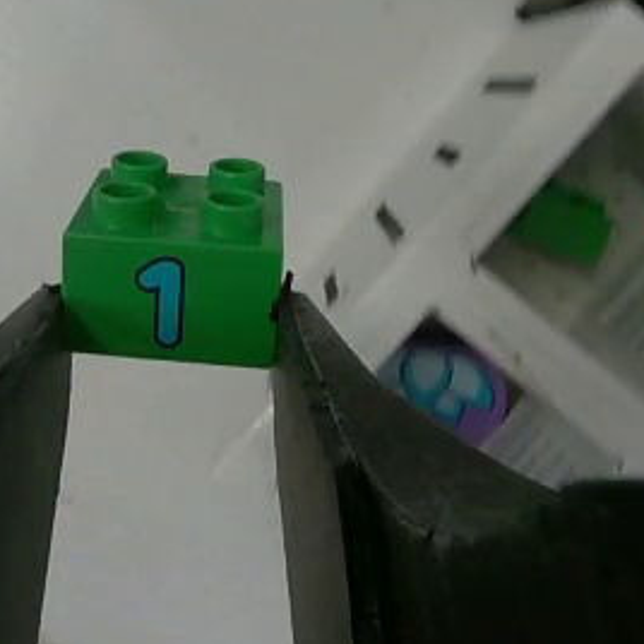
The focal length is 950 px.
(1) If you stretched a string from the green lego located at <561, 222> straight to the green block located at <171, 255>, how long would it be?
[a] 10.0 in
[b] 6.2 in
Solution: [a]
